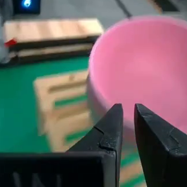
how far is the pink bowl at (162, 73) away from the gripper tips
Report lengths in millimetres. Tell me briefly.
I estimate 121 mm.
